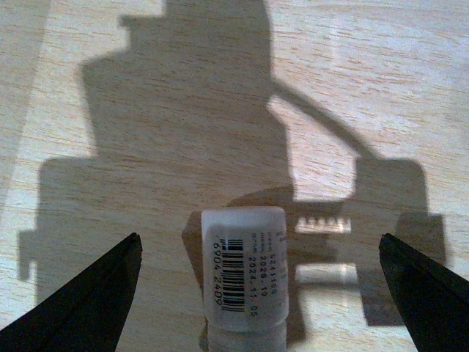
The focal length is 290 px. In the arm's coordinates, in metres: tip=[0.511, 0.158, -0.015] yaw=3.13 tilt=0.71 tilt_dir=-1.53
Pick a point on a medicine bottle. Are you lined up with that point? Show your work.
Medicine bottle: at (243, 275)
Going straight down, the gripper lands at: (257, 244)
Offset right in the picture ~ -0.005 m
Offset up in the picture ~ -0.009 m
Picture right, in the arm's axes = (cos(yaw), sin(yaw)) = (cos(3.13), sin(3.13)) = (-1.000, 0.012)
Picture up, in the arm's axes = (-sin(yaw), cos(yaw)) = (-0.012, -1.000)
Move = offset right * picture right + offset up * picture up = -0.005 * (-1.000, 0.012) + (-0.009) * (-0.012, -1.000) = (0.005, 0.009) m
New position = tip + move = (0.511, 0.158) + (0.005, 0.009) = (0.516, 0.167) m
Distance to move = sqrt(0.005**2 + 0.009**2) = 0.010 m
Lined up (within 0.02 m)? 0.010 < 0.02, so yes
